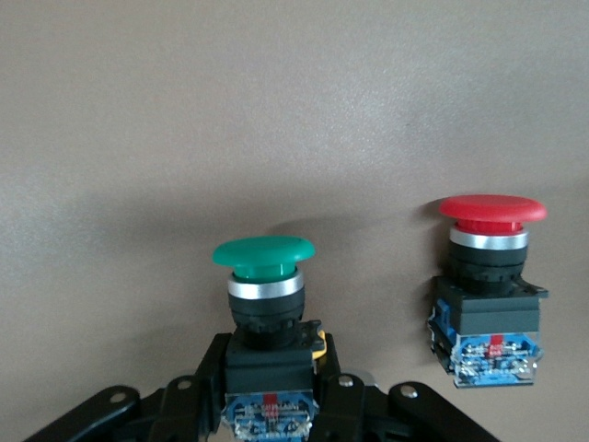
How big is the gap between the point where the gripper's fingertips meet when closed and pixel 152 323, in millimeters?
59

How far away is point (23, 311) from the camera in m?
0.168

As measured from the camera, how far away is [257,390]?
12.7 centimetres

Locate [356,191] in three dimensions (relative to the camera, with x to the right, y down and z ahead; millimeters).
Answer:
(27, -14, 161)

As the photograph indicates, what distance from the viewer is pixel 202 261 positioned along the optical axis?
165mm

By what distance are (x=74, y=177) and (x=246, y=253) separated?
0.094m

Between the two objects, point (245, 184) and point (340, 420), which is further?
point (245, 184)

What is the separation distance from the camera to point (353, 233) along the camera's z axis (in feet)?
0.536

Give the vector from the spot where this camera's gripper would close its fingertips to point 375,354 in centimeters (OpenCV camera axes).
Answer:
(4.9, 0.4, 0.8)

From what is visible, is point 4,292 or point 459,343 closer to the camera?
point 459,343

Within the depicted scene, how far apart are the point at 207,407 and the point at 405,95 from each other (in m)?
0.145

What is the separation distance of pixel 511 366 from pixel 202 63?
0.590ft

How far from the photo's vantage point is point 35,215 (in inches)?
6.34

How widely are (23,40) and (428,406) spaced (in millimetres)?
207

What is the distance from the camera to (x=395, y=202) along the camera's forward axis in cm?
16.1

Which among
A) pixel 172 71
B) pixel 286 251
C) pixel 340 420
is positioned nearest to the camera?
pixel 340 420

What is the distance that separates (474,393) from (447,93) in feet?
0.476

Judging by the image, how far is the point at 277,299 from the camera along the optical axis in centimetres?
12.6

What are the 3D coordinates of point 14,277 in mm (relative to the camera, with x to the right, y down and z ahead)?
(-132, 26, 165)

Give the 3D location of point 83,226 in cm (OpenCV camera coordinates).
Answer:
(-9.8, 0.2, 16.2)

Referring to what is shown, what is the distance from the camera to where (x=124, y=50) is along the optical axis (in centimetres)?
15.1

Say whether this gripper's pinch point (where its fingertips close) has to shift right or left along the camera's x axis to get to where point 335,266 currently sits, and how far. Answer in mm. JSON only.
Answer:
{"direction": "right", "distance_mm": 29}

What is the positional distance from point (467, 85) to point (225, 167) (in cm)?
11.2

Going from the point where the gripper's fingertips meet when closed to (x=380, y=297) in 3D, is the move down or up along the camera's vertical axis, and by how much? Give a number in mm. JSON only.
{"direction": "up", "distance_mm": 24}

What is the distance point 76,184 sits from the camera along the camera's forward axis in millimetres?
159

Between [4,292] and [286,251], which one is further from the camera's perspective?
[4,292]

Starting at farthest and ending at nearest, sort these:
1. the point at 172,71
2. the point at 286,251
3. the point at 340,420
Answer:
the point at 172,71 > the point at 286,251 > the point at 340,420
